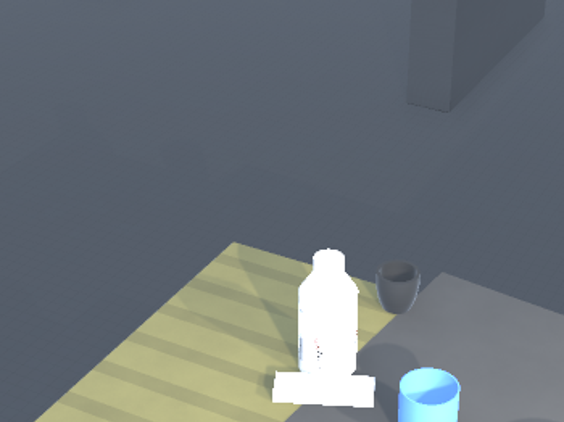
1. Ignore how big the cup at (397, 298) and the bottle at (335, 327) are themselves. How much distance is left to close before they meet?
7.6 cm
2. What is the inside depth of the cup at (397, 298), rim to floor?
4.3 cm
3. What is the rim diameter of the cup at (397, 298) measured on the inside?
4.0 cm
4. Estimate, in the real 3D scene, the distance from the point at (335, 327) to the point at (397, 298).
13.6 cm
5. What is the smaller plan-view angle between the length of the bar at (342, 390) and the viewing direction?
83°
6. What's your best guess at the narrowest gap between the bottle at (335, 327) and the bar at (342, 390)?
0.5 cm
